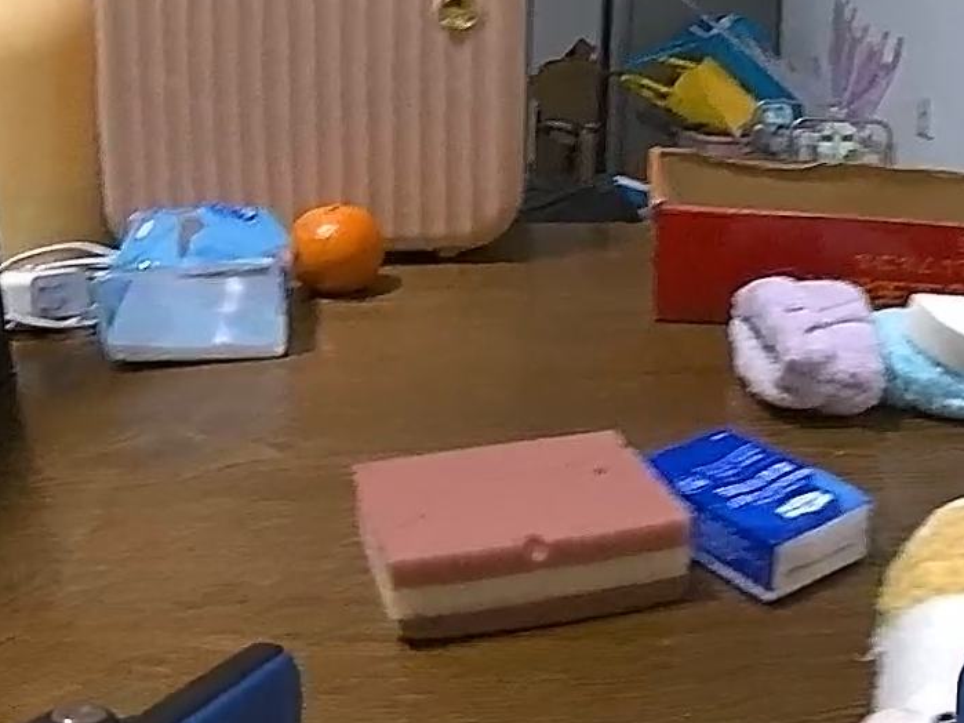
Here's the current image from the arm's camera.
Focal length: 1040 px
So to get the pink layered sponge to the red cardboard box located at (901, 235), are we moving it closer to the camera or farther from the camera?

farther

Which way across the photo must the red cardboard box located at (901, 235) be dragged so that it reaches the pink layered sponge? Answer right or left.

left

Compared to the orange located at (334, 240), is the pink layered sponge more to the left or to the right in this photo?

right

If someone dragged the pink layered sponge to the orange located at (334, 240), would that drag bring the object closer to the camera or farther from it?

farther

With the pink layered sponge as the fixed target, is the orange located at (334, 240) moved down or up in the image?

down

